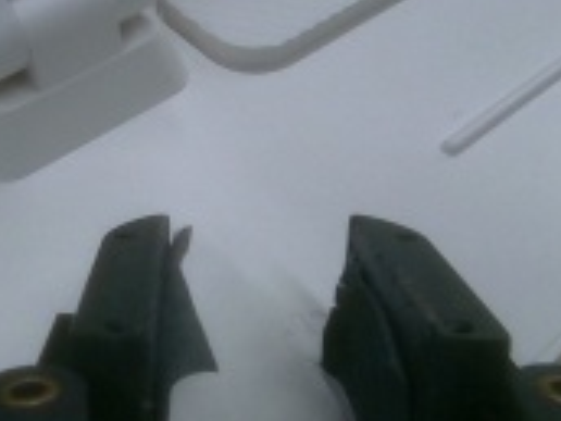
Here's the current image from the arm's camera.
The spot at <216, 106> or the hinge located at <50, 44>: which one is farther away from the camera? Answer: the spot at <216, 106>
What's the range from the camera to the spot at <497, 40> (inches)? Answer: about 6.4 inches
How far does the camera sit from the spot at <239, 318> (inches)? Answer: about 4.5 inches
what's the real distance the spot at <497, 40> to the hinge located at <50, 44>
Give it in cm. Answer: about 9.6 centimeters
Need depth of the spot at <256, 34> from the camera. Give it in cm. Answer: about 15.1 centimeters
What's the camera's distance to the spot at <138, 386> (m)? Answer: about 0.071 meters
